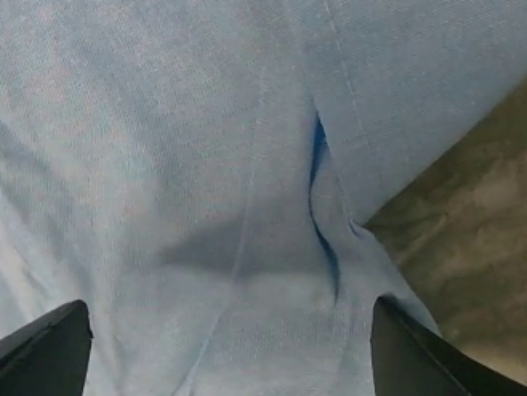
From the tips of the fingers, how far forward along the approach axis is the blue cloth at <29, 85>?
5.0 centimeters
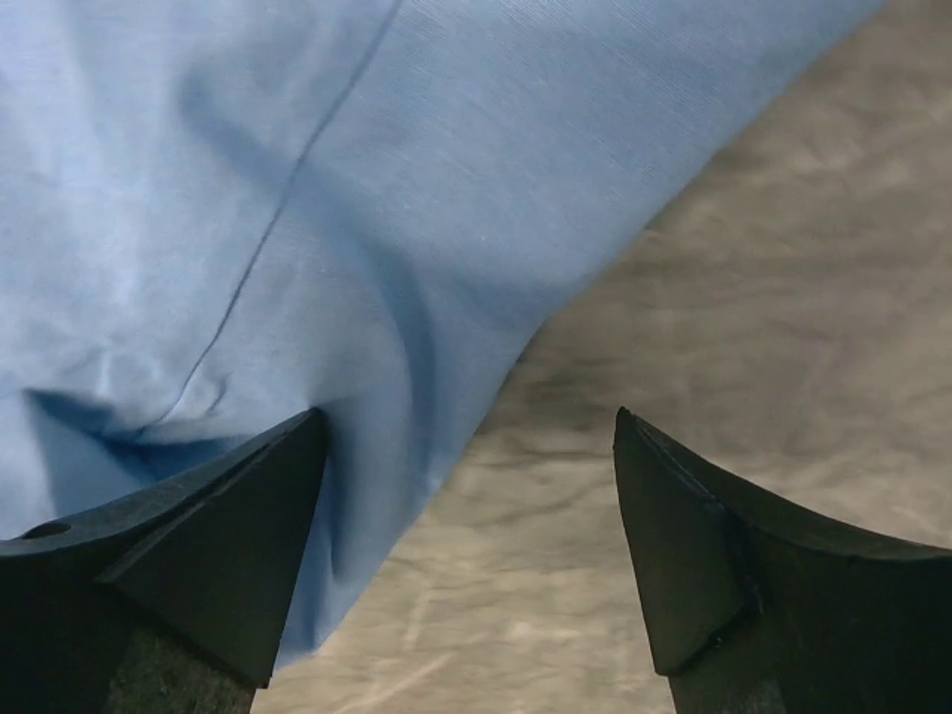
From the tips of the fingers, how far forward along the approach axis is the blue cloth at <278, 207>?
3.0 centimeters
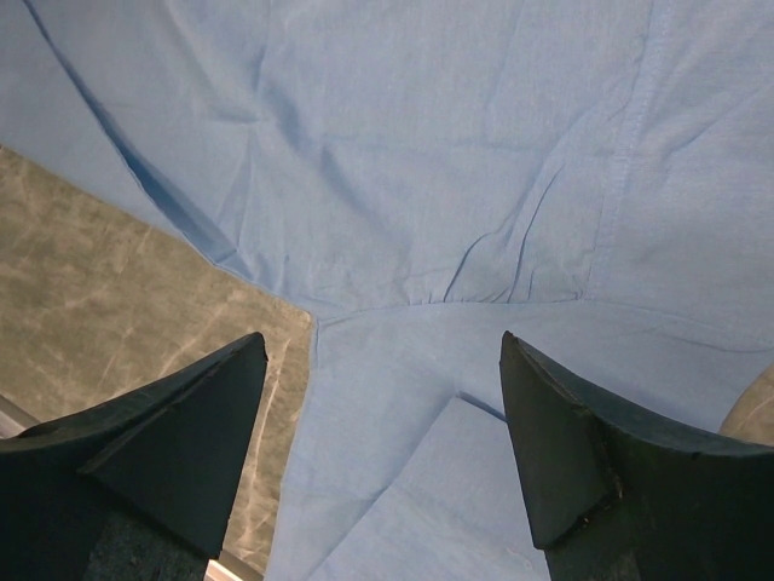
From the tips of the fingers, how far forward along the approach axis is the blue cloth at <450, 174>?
12.1 centimeters
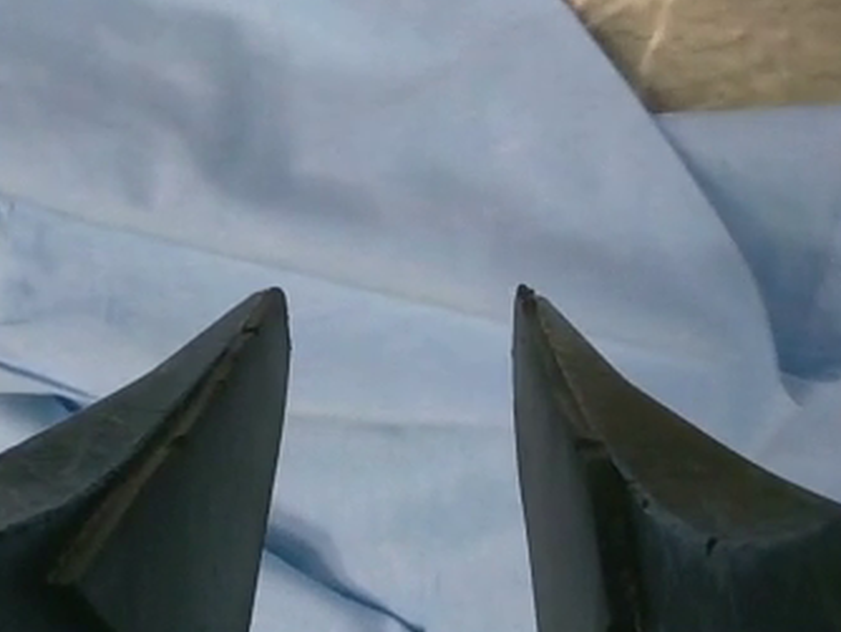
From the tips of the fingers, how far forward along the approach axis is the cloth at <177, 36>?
12.0 centimeters
